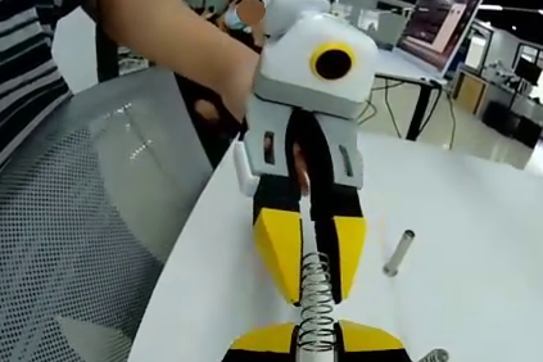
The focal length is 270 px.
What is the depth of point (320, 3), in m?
0.150
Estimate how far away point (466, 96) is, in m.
3.973
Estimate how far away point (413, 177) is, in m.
0.455
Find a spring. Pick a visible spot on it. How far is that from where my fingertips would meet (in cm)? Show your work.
Where the fingertips would meet: at (315, 332), depth ≈ 12.5 cm
Spring: at (315, 338), depth ≈ 11.8 cm
Ahead = object depth − fingertip depth = 11.8 − 12.5 = -0.7 cm
Right of the fingertips ≈ 0.0 cm
Down from the fingertips ≈ 0.0 cm
Straight-line distance = √(ahead² + right² + down²) = √((-0.7)² + 0.0² + 0.0²) = 0.7 cm
